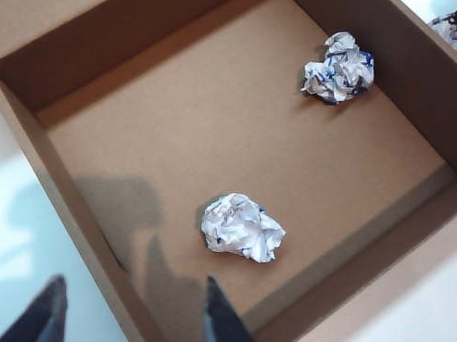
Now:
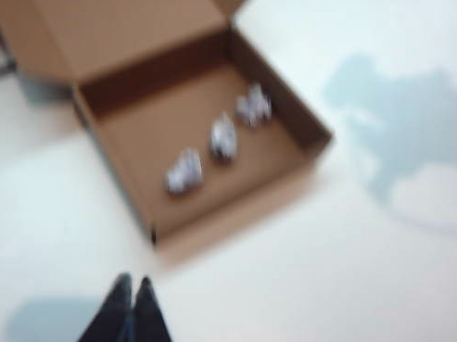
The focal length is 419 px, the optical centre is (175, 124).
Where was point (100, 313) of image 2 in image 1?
on the gripper
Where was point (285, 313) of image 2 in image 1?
out of view
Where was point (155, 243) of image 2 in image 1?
out of view
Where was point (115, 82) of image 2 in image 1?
[70, 53]
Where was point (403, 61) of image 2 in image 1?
out of view
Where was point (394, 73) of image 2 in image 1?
out of view
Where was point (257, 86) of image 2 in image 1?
[336, 27]
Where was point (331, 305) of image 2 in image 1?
out of view
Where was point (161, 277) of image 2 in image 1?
out of view
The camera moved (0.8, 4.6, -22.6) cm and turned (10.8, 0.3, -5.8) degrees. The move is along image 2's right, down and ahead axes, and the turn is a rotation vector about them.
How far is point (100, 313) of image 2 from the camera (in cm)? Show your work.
Match in image 1: it moves with the camera, so can't triangulate
Estimated depth: about 8.2 cm
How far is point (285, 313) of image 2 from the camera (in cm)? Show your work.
Match in image 1: out of view, so can't triangulate
Estimated depth: about 38.9 cm
